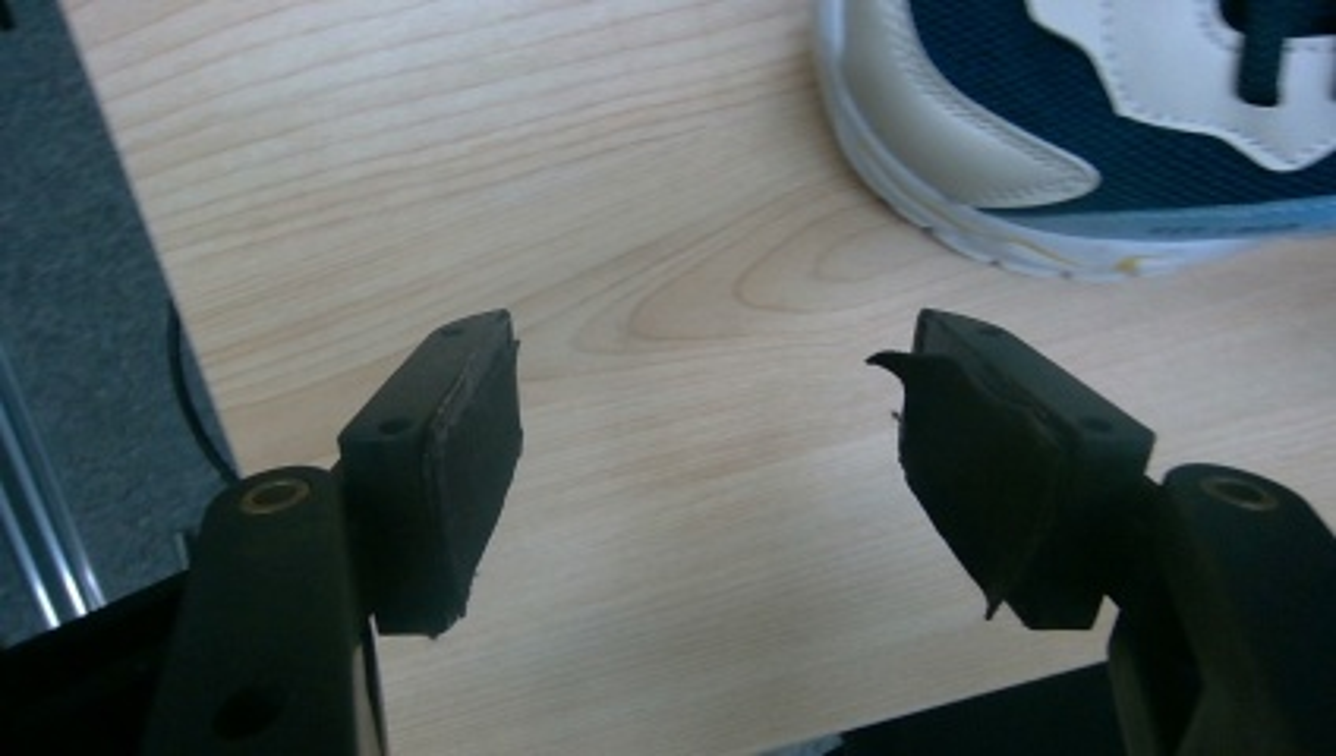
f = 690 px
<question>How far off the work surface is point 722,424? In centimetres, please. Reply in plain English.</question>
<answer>Relative to the work surface, the height of point 722,424 is 0.0 cm.</answer>
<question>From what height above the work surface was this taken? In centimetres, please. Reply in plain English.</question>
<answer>The lens's height over the work surface is 18.5 cm.</answer>
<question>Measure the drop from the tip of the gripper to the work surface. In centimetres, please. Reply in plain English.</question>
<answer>The fingertips are 7.8 cm off the work surface.</answer>
